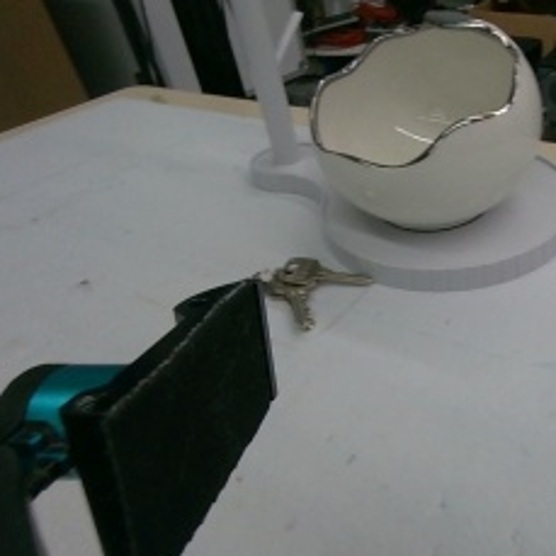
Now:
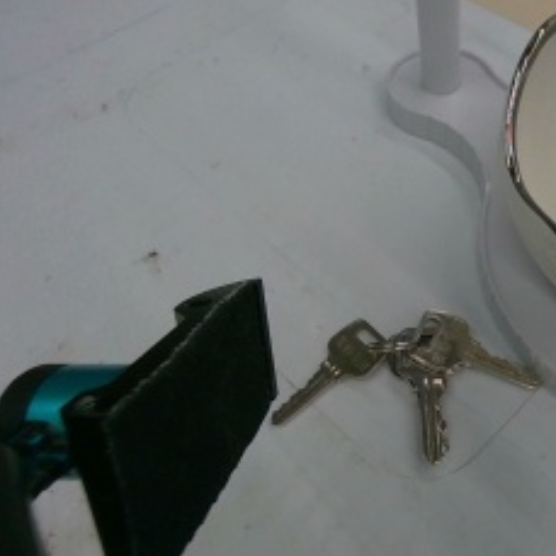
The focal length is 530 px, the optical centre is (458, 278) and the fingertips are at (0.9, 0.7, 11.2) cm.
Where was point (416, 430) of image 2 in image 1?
[290, 320]
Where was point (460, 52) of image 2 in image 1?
[297, 143]
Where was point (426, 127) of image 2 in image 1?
[280, 182]
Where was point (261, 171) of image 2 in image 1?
[165, 228]
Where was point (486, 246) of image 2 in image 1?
[327, 224]
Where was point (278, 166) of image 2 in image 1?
[177, 223]
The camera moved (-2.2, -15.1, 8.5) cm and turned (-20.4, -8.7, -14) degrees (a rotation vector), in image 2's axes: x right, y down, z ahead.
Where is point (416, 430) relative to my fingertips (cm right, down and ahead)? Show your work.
Same point in image 1: (290, 320)
Lens distortion: small
Without the rotation = (290, 320) rotated by (20.4, 8.7, 14) degrees = (388, 97)
Shift in y = 97 - 430 = -333 px
Pixels from centre = 97 - 278 = -181 px
Depth = (focal length · move down - pixels from centre · move ahead) / shift = (530 · (-15.1) - (-181) · 8.5) / (-333) = (-8003 - (-1538.5)) / (-333) = -6464.5 / (-333) = 19.4 cm
Right of the camera = (x - centre x) · depth / focal length = (416 - 458) · 19.4 / 530 = -1.5 cm
Down from the camera = (y - centre y) · depth / focal length = (430 - 278) · 19.4 / 530 = 5.6 cm
Offset = (right, down, depth) - fingertips = (-1.5, 5.6, 19.4) - (0.9, 0.7, 11.2) = (-2.4, 4.9, 8.2) cm
Between the fingers? no
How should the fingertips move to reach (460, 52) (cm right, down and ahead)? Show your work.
Same point in image 1: (297, 143)
Lens distortion: small
Without the rotation = (297, 143) rotated by (20.4, 8.7, 14) degrees = (428, -112)
Shift in y = -112 - 52 = -164 px
Pixels from centre = -112 - 278 = -390 px
Depth = (focal length · move down - pixels from centre · move ahead) / shift = (530 · (-15.1) - (-390) · 8.5) / (-164) = (-8003 - (-3315)) / (-164) = -4688 / (-164) = 28.6 cm
Right of the camera = (x - centre x) · depth / focal length = (460 - 458) · 28.6 / 530 = 0.1 cm
Down from the camera = (y - centre y) · depth / focal length = (52 - 278) · 28.6 / 530 = -12.2 cm
Offset = (right, down, depth) - fingertips = (0.1, -12.2, 28.6) - (0.9, 0.7, 11.2) = (-0.8, -12.9, 17.4) cm
Between the fingers? no
